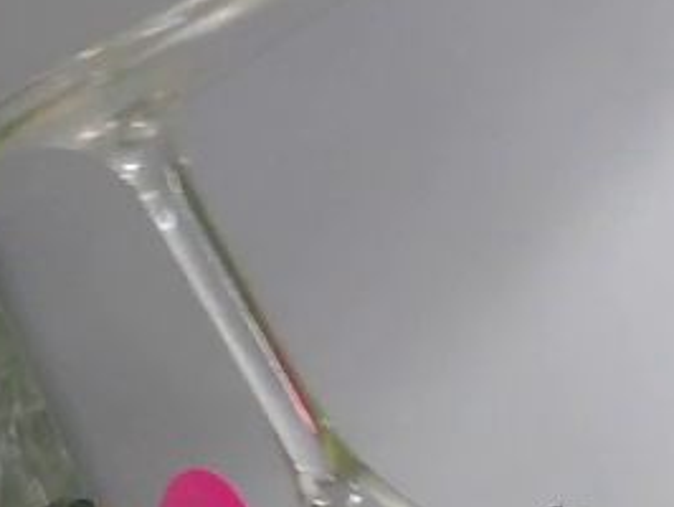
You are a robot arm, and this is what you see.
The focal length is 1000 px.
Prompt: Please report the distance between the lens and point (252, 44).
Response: 93 cm, roughly.

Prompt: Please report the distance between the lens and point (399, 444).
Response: 88 cm, roughly.

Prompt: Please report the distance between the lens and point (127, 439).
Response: 97 cm, roughly.

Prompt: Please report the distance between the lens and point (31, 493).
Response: 86 cm, roughly.

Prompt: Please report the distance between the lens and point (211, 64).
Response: 93 cm, roughly.

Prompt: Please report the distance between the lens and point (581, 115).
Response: 84 cm, roughly.

